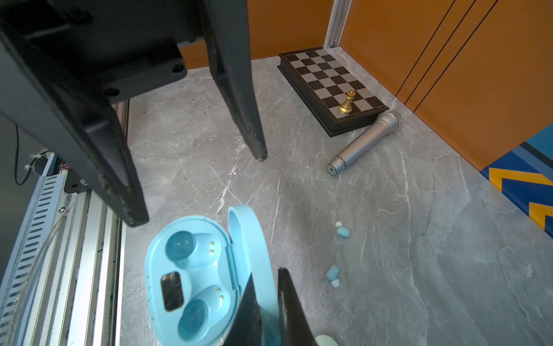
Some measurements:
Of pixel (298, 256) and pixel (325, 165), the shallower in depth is pixel (298, 256).
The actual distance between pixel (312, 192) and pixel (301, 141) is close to thirteen centimetres.
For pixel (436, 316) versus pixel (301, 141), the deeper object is pixel (301, 141).
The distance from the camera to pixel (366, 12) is sixty-one centimetres.
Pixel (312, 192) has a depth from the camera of thirty-eight centimetres.
